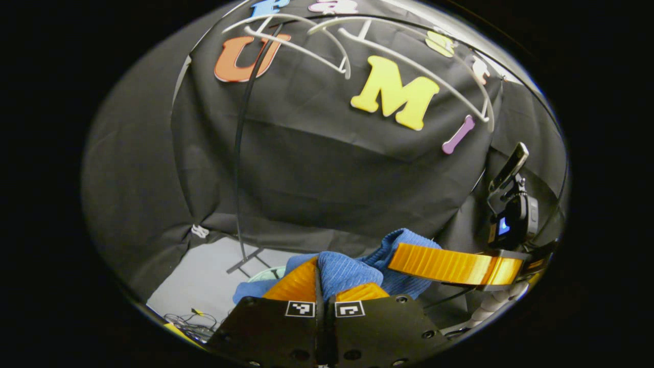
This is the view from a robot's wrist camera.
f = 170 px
depth to point (387, 190) ... 0.787 meters.
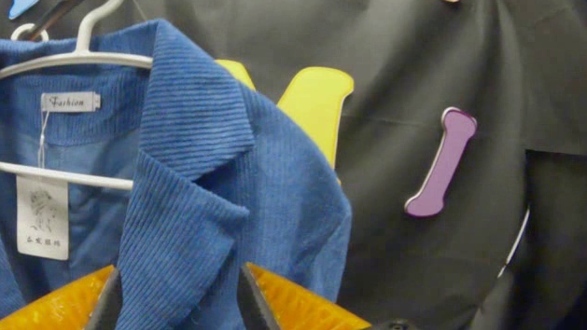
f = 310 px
depth to point (161, 56) ... 0.157 meters.
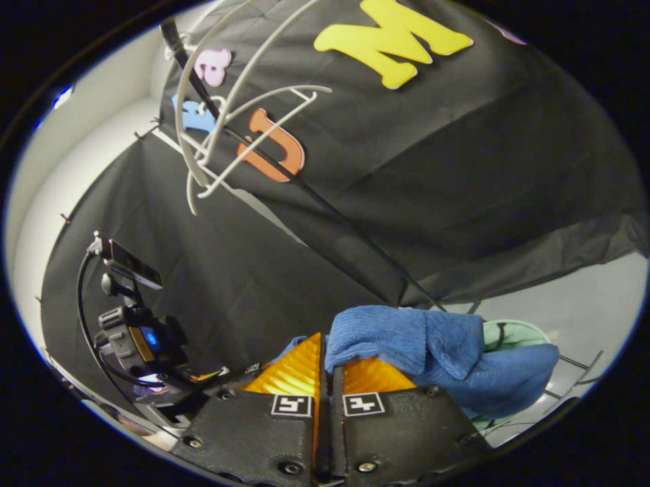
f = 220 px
depth to point (490, 131) ... 0.357 meters.
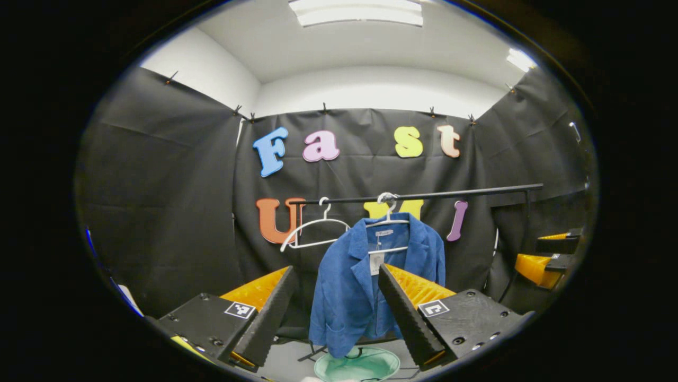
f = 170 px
depth to point (429, 87) ... 1.319 meters.
